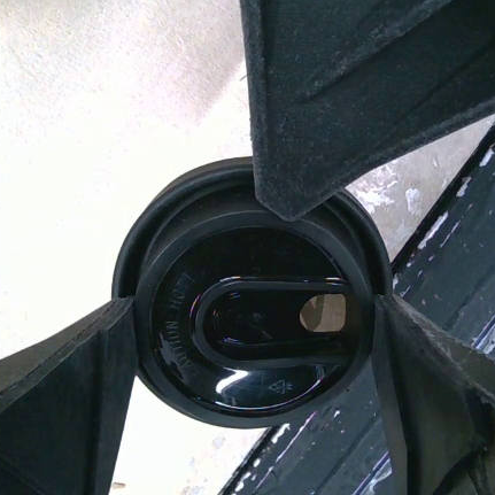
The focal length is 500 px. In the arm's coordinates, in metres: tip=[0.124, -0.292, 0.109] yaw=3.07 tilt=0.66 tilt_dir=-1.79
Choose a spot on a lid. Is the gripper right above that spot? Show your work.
Lid: at (272, 381)
Going straight down, the gripper lands at: (258, 307)
Error right in the picture ≈ 0.004 m
Error up in the picture ≈ -0.021 m
Picture right, in the arm's axes = (cos(yaw), sin(yaw)) = (cos(3.07), sin(3.07)) = (-0.997, 0.072)
Picture up, in the arm's axes = (-sin(yaw), cos(yaw)) = (-0.072, -0.997)
Move = error right × picture right + error up × picture up = 0.004 × (-0.997, 0.072) + (-0.021) × (-0.072, -0.997) = (-0.002, 0.021) m
New position = tip + move = (0.124, -0.292) + (-0.002, 0.021) = (0.122, -0.271) m
Length of the move = √((-0.002)² + 0.021²) = 0.021 m
Lined up (within 0.02 m)? 0.021 ≥ 0.02, so no
